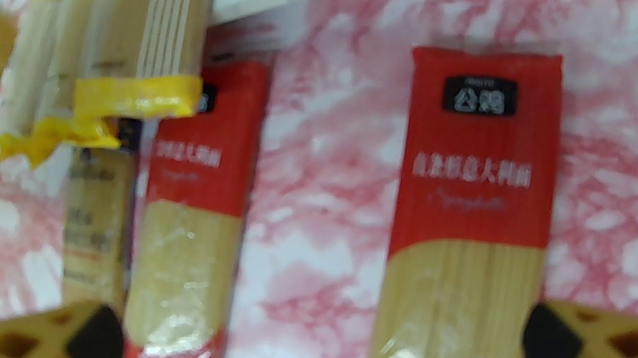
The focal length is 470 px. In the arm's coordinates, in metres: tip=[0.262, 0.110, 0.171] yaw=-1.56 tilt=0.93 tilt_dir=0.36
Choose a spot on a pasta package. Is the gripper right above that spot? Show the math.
Pasta package: pixel (472, 222)
Going straight down, the gripper lands at: (454, 307)
Offset right in the image ≈ 0.011 m
Offset up in the image ≈ 0.043 m
Image right, in the arm's axes = (cos(yaw), sin(yaw)) = (cos(-1.56), sin(-1.56)) = (0.011, -1.000)
Image up, in the arm's axes = (-sin(yaw), cos(yaw)) = (1.000, 0.011)
Move = offset right * image right + offset up * image up = 0.011 * (0.011, -1.000) + 0.043 * (1.000, 0.011) = (0.043, -0.011) m
Goal = tip + move = (0.262, 0.110) + (0.043, -0.011) = (0.305, 0.099) m
Distance to move = sqrt(0.043^2 + (-0.011)^2) = 0.044 m
Lined up (within 0.02 m)? 0.044 >= 0.02, so no
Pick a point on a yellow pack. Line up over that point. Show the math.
Yellow pack: pixel (143, 67)
Going straight down, the gripper lands at: (454, 307)
Offset right in the image ≈ -0.151 m
Offset up in the image ≈ 0.133 m
Image right, in the arm's axes = (cos(yaw), sin(yaw)) = (cos(-1.56), sin(-1.56)) = (0.011, -1.000)
Image up, in the arm's axes = (-sin(yaw), cos(yaw)) = (1.000, 0.011)
Move = offset right * image right + offset up * image up = -0.151 * (0.011, -1.000) + 0.133 * (1.000, 0.011) = (0.131, 0.152) m
Goal = tip + move = (0.262, 0.110) + (0.131, 0.152) = (0.393, 0.262) m
Distance to move = sqrt(0.131^2 + 0.152^2) = 0.201 m
Lined up before moving (within 0.02 m)? 0.201 >= 0.02, so no
